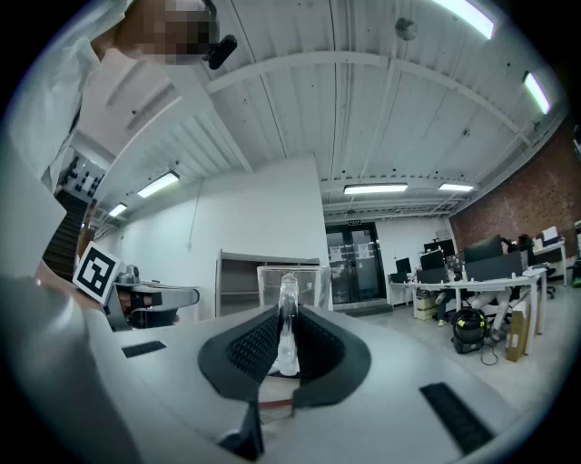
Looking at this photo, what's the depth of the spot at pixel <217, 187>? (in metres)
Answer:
about 2.021 metres
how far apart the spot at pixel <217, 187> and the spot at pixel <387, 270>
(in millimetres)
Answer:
about 4700 millimetres
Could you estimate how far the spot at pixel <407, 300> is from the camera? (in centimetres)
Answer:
about 308.7 centimetres
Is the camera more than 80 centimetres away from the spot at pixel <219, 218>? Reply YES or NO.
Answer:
YES
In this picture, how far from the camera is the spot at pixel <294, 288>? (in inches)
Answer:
about 4.1 inches
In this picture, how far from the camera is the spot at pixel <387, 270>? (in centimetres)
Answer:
about 353.7 centimetres
